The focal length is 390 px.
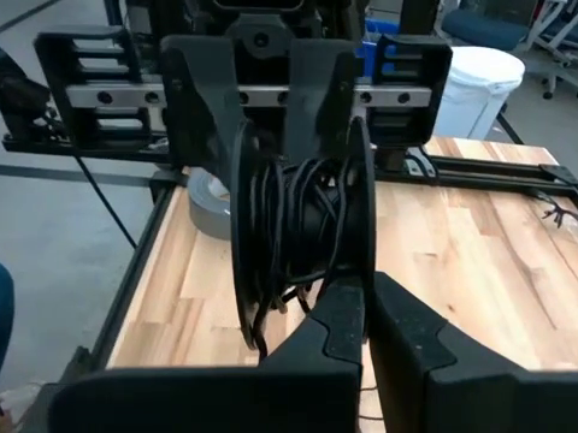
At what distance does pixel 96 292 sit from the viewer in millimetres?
1381

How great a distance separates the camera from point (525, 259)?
0.569 meters

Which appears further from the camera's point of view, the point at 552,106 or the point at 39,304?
the point at 552,106

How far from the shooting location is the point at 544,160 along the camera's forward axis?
78.7 cm

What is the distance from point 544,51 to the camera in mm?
3227

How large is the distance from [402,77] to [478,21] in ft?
9.272

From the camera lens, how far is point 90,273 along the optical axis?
143.8cm

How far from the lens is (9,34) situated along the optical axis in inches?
112.06

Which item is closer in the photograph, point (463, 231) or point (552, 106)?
point (463, 231)

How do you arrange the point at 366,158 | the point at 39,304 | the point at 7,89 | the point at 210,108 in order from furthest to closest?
the point at 39,304, the point at 7,89, the point at 210,108, the point at 366,158

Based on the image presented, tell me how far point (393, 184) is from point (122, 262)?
1.145 metres

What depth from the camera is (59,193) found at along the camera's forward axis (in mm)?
1735

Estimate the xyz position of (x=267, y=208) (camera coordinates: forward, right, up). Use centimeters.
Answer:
(12.3, -0.6, 0.2)

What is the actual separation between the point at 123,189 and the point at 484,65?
1692 millimetres

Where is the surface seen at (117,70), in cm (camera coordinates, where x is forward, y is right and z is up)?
(18.0, -7.6, 6.5)

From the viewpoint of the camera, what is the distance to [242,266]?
0.117 meters

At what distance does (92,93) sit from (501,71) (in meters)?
1.852
